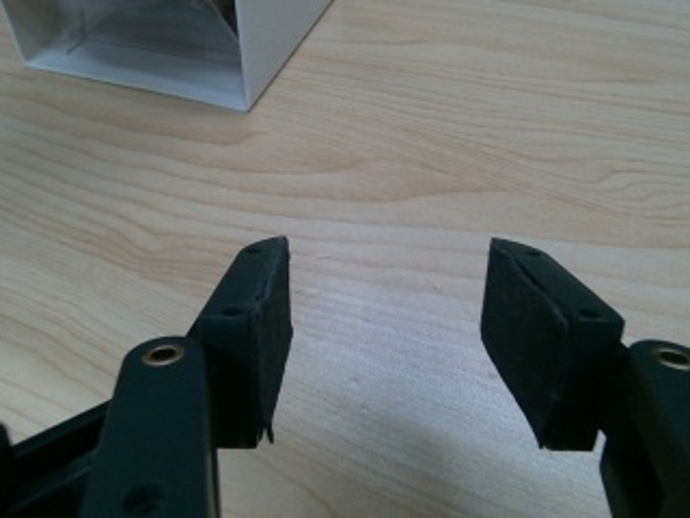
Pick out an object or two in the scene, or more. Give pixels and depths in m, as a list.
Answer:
- white box (259, 65): 0.217 m

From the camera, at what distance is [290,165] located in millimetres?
200

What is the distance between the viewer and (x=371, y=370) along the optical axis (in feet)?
0.48

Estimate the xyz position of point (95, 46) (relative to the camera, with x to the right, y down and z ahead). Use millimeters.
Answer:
(-137, -117, 258)

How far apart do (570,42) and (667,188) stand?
0.352 ft

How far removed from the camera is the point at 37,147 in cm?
21.5

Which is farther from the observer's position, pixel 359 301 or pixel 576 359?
pixel 359 301

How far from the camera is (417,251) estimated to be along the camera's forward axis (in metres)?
0.17

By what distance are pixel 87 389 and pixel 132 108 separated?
0.465ft

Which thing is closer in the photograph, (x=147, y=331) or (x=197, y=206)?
(x=147, y=331)

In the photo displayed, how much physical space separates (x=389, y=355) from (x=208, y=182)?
0.348 feet

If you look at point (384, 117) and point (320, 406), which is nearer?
point (320, 406)

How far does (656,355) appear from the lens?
0.07 metres

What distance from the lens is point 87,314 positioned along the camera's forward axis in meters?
0.16

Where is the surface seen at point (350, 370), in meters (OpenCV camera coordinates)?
(0.002, 0.035, 0.147)

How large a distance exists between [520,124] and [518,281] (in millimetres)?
145

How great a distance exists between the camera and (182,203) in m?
0.19

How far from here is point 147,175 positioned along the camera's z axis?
201 millimetres
